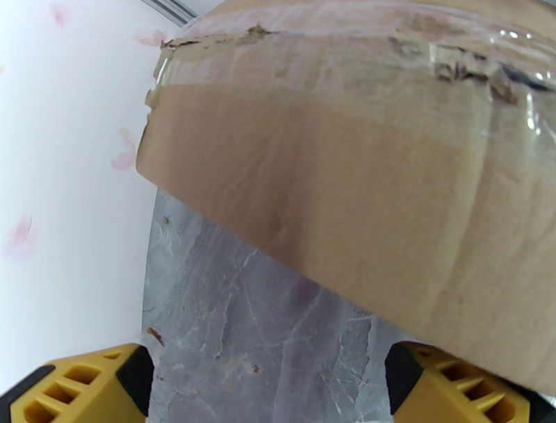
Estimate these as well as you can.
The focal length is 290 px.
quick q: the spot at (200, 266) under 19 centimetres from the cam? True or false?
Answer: false
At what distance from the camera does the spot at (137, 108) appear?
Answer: 40.9 centimetres
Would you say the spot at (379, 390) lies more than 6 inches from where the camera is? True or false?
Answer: true
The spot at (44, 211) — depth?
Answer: 28.2 centimetres
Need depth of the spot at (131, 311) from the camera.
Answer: 37.7 centimetres
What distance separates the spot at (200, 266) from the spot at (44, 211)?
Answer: 22.2 centimetres
